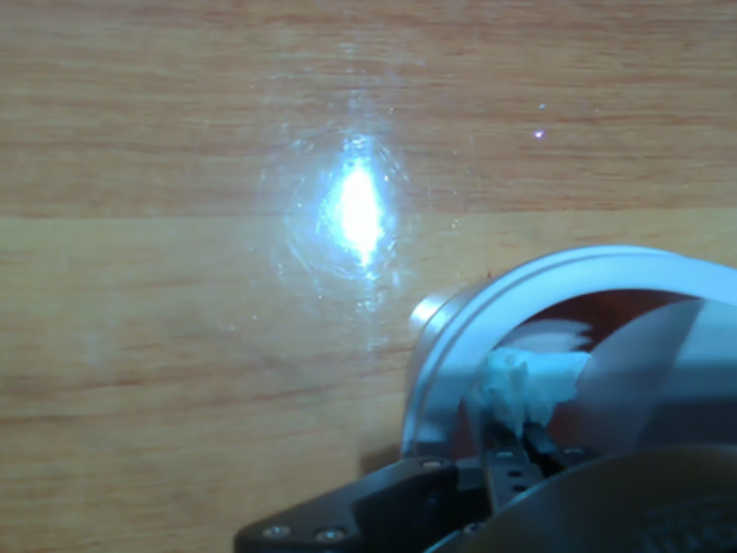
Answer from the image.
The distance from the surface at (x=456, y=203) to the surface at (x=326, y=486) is 6 inches.
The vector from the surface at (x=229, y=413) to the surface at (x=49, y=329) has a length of 4 inches.
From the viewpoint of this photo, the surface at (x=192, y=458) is 14 inches away.
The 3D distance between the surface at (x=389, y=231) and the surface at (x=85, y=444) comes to 7 inches.
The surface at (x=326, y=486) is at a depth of 14 inches.
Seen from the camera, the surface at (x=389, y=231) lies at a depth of 14 inches.
